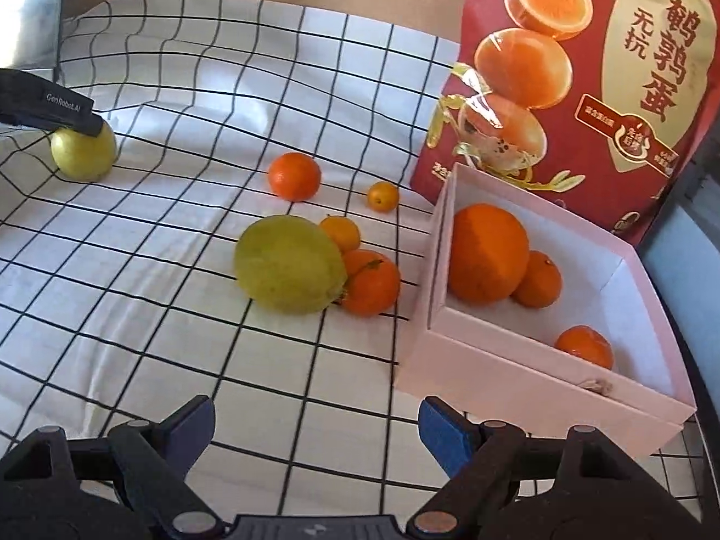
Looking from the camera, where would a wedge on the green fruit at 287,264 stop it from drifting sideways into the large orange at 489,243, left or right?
right
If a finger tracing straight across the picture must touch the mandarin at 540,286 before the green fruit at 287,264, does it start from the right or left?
right
